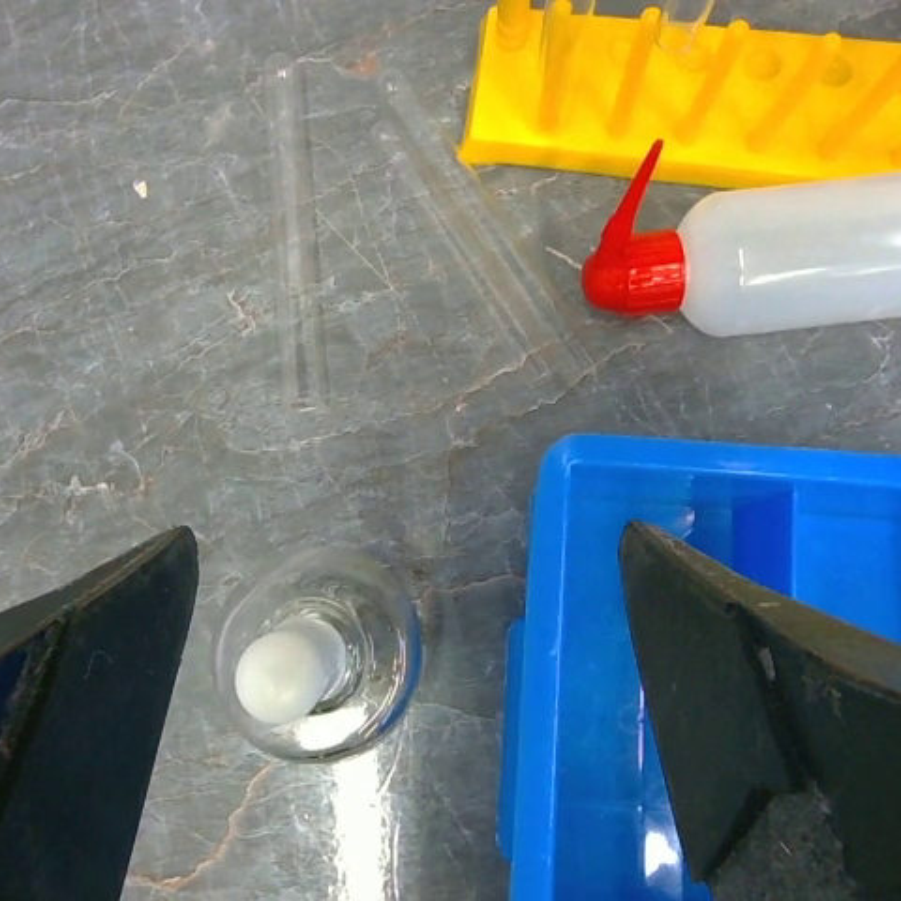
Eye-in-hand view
Looking at the image, is the yellow test-tube rack at 753,107 to the left or to the right of the gripper's fingertips?
Right
Keeping the blue divided bin at 890,543 where it is, which way must the yellow test-tube rack at 753,107 be moved to reach it, right or left?
Right
To drag the blue divided bin at 890,543 across to the yellow test-tube rack at 753,107, does it go up or down in the image?
Up
